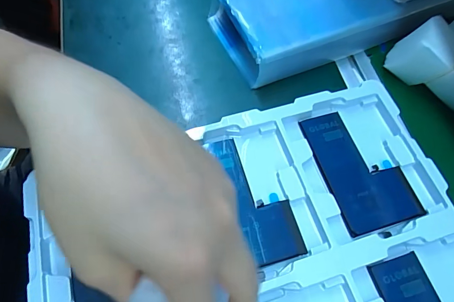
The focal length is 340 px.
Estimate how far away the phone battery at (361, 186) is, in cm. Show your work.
Endpoints: (334, 112), (389, 226)
Actual span ≈ 10.8 cm
Apparent span = √((389 - 334)² + (226 - 112)²) = 127 px
Distance from the camera = focal length × actual span / apparent span = 340 × 10.8 / 127 = 28.9 cm
